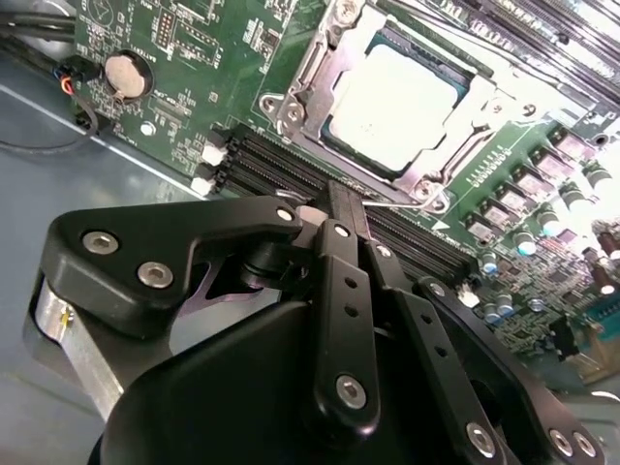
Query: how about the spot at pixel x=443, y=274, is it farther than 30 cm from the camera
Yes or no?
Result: no
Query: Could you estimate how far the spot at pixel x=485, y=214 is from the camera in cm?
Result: about 17.9 cm
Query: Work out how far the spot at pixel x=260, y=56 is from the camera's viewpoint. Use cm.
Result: about 16.7 cm
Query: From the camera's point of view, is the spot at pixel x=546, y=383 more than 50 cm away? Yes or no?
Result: no
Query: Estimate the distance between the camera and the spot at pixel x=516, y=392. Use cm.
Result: about 9.1 cm
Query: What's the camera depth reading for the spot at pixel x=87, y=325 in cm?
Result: about 7.0 cm
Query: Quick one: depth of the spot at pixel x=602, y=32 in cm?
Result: about 13.2 cm
